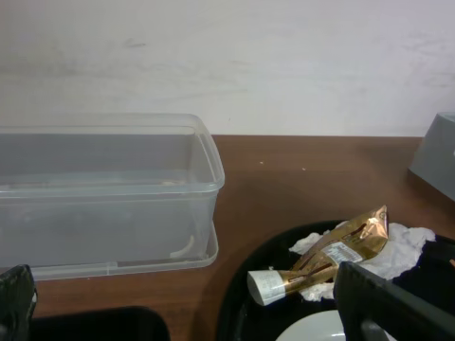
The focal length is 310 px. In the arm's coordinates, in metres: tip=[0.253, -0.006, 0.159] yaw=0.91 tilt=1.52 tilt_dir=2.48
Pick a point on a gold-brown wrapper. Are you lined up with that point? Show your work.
Gold-brown wrapper: pixel (354, 242)
Spot straight below the gripper: below the image
Error right in the image ≈ 0.170 m
Error up in the image ≈ 0.164 m
Image right, in the arm's axes = (cos(yaw), sin(yaw)) = (cos(0.91), sin(0.91)) = (0.614, 0.790)
Image up, in the arm's axes = (-sin(yaw), cos(yaw)) = (-0.790, 0.614)
Move = error right · image right + error up · image up = 0.170 · (0.614, 0.790) + 0.164 · (-0.790, 0.614) = (-0.025, 0.235) m
Goal = tip + move = (0.253, -0.006) + (-0.025, 0.235) = (0.228, 0.229) m
Distance to move = √((-0.025)² + 0.235²) = 0.236 m
Lined up (within 0.02 m)? 0.236 ≥ 0.02, so no
